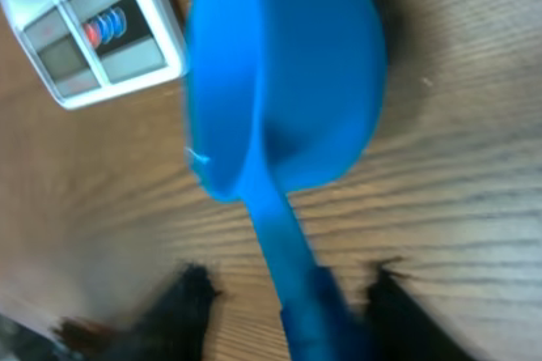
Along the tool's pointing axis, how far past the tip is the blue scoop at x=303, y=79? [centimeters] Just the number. 3.8
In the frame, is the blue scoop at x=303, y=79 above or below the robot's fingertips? above
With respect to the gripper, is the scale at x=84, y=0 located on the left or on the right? left
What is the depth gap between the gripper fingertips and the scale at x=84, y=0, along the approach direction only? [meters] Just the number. 0.172
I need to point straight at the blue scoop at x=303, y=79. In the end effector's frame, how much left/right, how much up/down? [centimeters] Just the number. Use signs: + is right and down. [0.2, -3.6]
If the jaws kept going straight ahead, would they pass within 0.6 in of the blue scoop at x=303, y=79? no
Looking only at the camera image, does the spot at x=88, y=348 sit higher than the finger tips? no
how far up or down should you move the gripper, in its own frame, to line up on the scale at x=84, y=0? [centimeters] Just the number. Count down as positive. -4.0
